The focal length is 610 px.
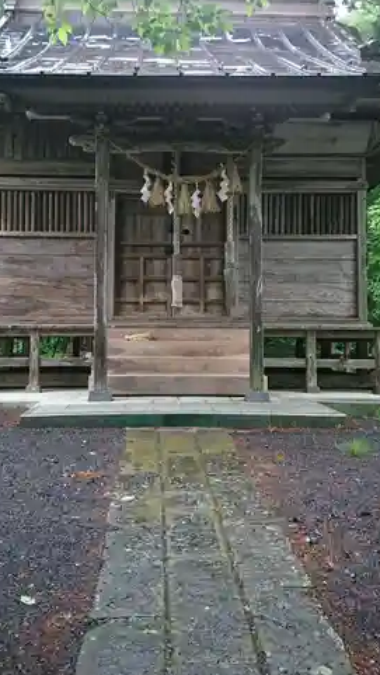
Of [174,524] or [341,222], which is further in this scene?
[341,222]

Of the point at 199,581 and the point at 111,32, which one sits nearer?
the point at 199,581

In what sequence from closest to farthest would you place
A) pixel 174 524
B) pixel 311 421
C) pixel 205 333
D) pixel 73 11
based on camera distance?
pixel 174 524
pixel 311 421
pixel 205 333
pixel 73 11

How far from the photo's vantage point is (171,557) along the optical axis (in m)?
2.92

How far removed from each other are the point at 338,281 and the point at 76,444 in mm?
4823

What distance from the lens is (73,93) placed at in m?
6.30

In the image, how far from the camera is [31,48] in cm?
796

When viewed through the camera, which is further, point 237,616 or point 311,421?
point 311,421

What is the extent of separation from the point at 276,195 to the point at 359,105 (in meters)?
1.84

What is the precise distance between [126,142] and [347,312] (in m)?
3.87

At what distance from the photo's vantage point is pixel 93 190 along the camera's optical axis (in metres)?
8.35

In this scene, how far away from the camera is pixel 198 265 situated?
8576mm

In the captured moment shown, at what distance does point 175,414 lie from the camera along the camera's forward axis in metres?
6.22

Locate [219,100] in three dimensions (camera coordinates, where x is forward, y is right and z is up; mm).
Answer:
(6472, 322, 2577)

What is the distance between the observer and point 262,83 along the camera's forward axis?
20.5ft

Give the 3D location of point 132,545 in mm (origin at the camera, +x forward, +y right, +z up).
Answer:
(3089, -283, -1007)

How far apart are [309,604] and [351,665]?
0.45 m

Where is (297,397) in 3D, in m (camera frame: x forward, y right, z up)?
(7.52, 1.30, -0.71)

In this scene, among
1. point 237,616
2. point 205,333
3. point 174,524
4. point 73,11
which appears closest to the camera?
point 237,616

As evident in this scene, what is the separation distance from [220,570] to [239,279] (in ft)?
19.8

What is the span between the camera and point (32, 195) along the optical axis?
8375 millimetres

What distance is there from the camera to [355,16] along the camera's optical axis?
1963 cm

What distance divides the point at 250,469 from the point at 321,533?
1355 mm
